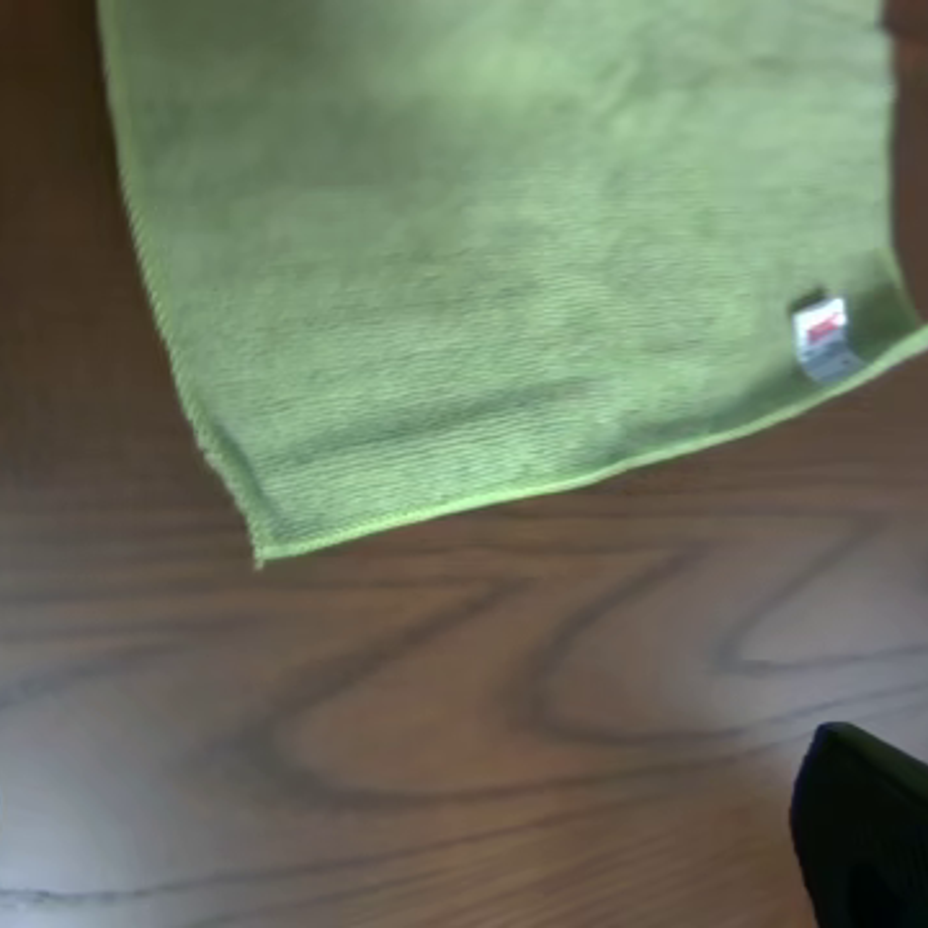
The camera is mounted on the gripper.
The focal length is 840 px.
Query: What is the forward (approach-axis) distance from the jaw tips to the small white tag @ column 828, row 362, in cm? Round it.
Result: Around 24 centimeters forward.
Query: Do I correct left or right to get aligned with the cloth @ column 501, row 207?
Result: Right, no doubt.
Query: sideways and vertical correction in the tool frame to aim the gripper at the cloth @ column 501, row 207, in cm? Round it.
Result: It's 4 centimeters right and 3 centimeters up.
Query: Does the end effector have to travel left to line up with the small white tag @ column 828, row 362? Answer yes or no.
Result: no
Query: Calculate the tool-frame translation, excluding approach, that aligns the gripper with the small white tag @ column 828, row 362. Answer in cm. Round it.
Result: It's 17 centimeters right and 4 centimeters down.
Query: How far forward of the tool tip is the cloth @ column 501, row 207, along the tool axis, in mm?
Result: Estimated 202 millimeters.
